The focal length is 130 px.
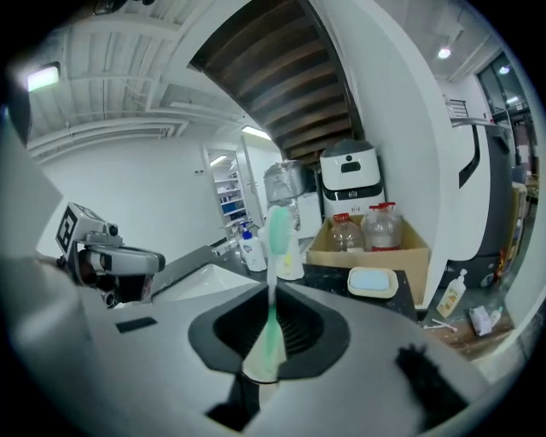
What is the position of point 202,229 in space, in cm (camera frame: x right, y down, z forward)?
(-130.6, 21.0, 217.9)

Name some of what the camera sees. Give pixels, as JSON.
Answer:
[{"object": "toothbrush", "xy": [271, 281]}]

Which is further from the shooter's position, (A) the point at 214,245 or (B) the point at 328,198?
(A) the point at 214,245

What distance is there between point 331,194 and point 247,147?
2.171 m

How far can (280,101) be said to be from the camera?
135.6 cm

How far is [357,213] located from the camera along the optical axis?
100.1 cm

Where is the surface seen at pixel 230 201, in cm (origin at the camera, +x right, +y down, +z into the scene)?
(-173.4, -67.1, 500.0)

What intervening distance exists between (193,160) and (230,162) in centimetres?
219.7

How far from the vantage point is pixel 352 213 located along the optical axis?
1.022 m

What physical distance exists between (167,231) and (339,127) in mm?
3065

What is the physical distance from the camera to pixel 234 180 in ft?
16.711

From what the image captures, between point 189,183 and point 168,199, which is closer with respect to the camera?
point 168,199

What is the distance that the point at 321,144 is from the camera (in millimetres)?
1953

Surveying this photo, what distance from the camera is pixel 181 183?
1901 mm

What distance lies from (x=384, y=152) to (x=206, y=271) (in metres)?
1.556

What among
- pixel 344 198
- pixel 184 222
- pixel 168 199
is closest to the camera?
pixel 344 198

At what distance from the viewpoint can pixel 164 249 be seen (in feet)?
5.282

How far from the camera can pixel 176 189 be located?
1821 mm
